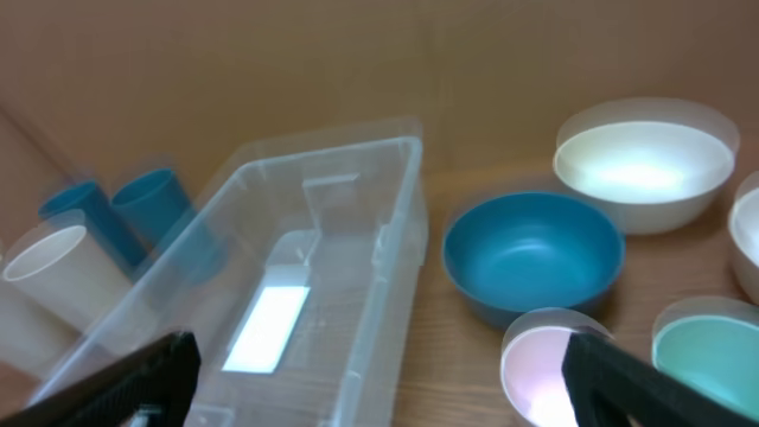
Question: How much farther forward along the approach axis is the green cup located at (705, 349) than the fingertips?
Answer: I'd say 12.4cm.

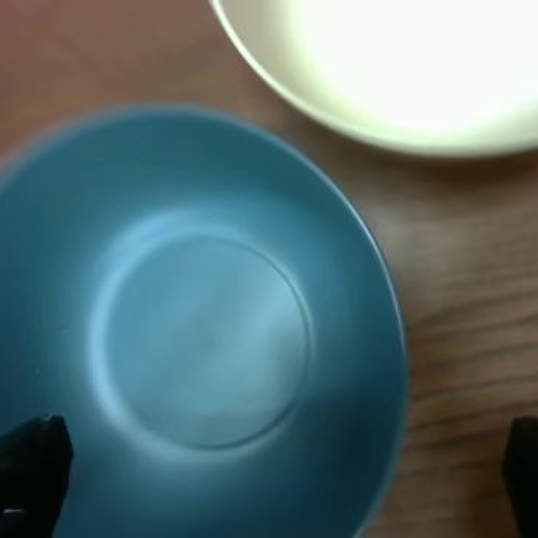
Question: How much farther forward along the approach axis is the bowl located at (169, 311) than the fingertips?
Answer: I'd say 12.3cm.

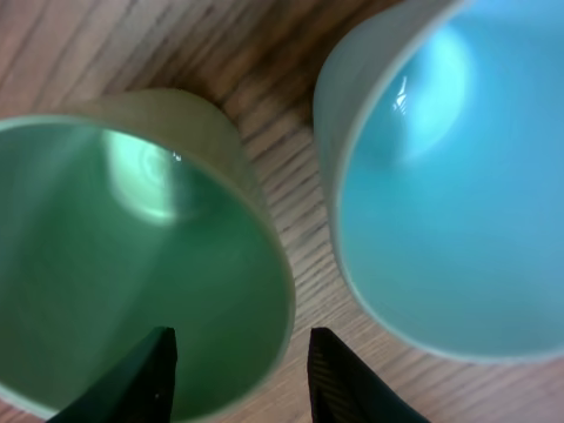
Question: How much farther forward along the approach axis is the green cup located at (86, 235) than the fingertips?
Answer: I'd say 4.6cm.

